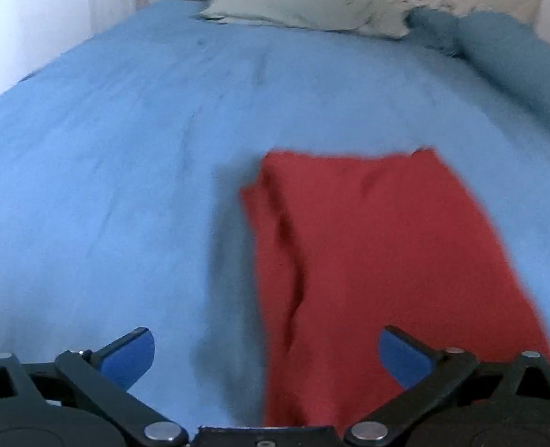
From this vantage point, how far off is the spot at <479, 200> in mm?
370 millimeters

Can you tell me which is farther away, the spot at <3, 102> or the spot at <17, 273>?
The spot at <3, 102>

How far from the camera would you say the spot at <36, 18> is in mm?
711 millimeters

Which is closest to the camera between the spot at <232, 352> and the spot at <397, 289>?
The spot at <232, 352>

